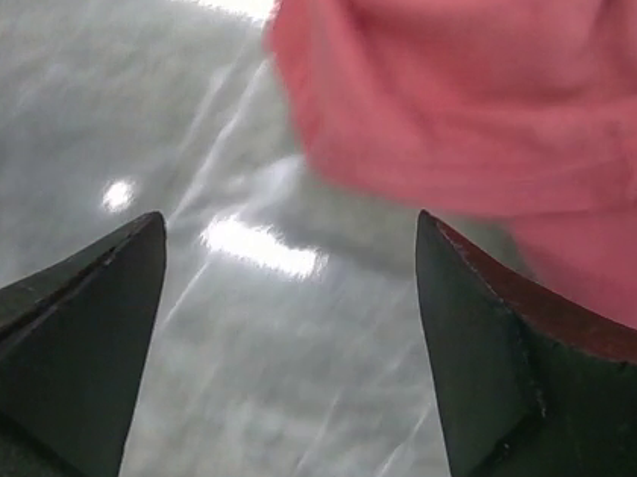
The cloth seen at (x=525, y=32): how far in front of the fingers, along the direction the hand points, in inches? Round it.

Close to 2 in.

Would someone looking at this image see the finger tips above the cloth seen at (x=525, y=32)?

No.

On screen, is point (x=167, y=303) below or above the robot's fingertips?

Point (x=167, y=303) appears below the robot's fingertips in the photo.

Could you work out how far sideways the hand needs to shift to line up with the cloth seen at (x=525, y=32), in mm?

67 mm right.

